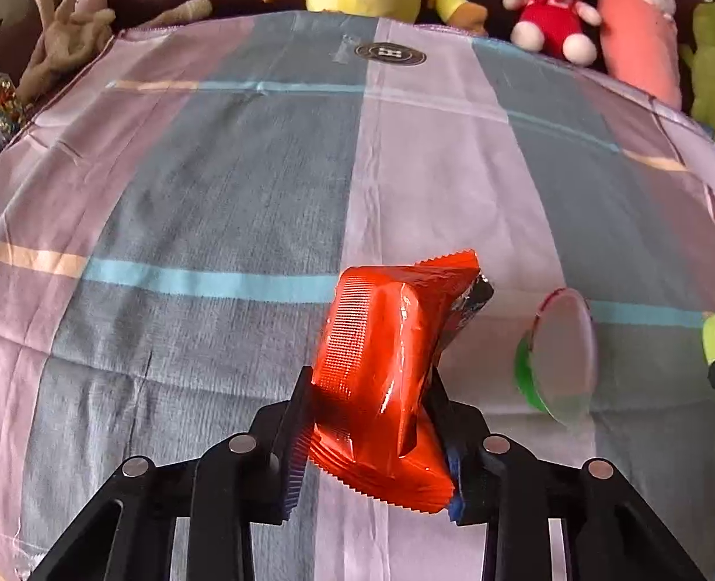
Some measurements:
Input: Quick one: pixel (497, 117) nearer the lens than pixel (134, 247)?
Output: no
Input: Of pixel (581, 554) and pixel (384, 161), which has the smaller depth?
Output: pixel (581, 554)
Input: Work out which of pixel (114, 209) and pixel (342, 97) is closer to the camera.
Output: pixel (114, 209)
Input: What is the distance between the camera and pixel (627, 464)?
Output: around 13.1 cm
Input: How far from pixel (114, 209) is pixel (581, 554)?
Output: around 27.1 cm
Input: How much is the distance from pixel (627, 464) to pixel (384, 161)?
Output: around 23.7 cm
